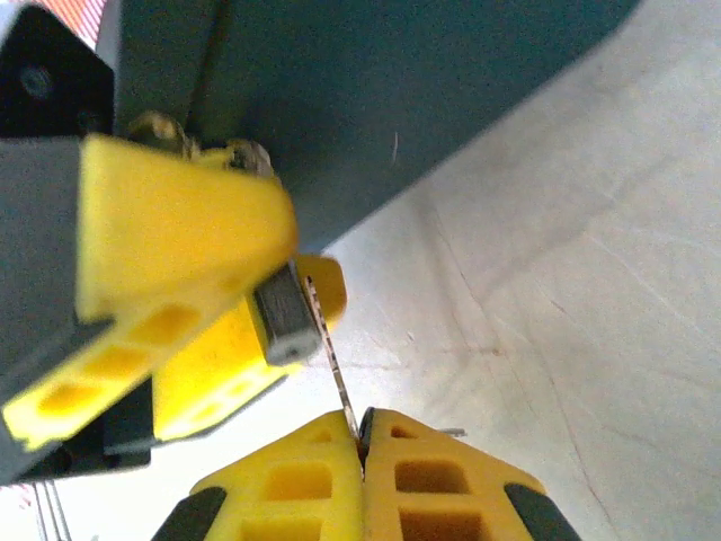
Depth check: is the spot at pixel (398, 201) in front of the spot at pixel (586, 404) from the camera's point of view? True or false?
false
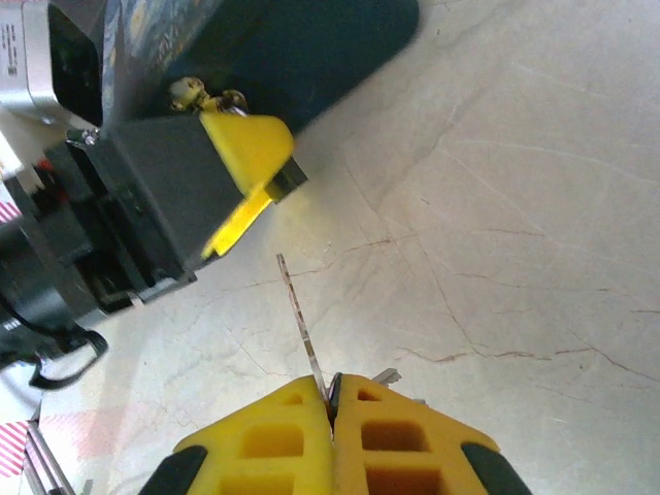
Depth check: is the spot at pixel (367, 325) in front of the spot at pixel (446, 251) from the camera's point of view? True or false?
false
